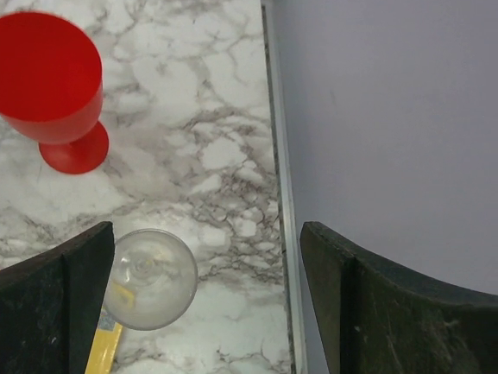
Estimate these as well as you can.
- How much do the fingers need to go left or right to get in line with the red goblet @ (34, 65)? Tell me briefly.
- For the red goblet @ (34, 65): 5.2 inches to the left.
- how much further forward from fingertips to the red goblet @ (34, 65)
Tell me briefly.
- Roughly 5.9 inches.
